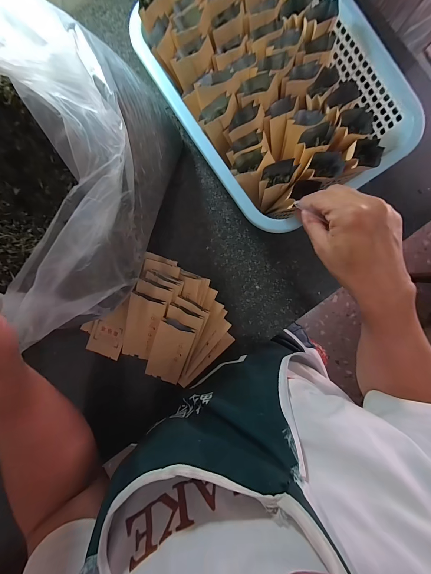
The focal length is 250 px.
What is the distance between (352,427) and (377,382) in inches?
5.59

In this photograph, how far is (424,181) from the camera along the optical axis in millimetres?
398

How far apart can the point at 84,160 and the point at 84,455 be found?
1.117 feet

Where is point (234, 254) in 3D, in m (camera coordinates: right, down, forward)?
(0.029, -0.053, 0.387)

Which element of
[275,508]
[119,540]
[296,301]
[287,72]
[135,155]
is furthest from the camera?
[296,301]

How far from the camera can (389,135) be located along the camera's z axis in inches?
13.39

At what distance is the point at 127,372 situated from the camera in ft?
1.47

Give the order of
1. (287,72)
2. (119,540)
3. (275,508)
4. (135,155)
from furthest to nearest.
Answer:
(287,72)
(135,155)
(119,540)
(275,508)

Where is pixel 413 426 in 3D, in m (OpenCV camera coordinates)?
(0.178, 0.126, 0.232)

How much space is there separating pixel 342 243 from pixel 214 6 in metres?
0.31

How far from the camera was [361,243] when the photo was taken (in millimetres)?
230

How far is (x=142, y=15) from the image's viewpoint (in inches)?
11.02

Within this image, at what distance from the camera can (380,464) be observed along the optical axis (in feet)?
0.60

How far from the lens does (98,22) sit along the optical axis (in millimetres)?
374

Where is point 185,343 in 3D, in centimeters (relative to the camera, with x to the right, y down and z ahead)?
(-4.2, 7.8, 34.2)

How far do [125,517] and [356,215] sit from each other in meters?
0.33

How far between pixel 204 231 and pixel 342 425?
0.29 m

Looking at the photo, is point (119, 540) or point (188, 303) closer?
point (119, 540)

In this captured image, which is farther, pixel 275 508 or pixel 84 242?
pixel 84 242

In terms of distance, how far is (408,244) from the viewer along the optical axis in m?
1.17

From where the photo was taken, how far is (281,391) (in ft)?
0.82

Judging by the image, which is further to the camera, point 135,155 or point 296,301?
point 296,301

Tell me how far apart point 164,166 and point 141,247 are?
111 millimetres
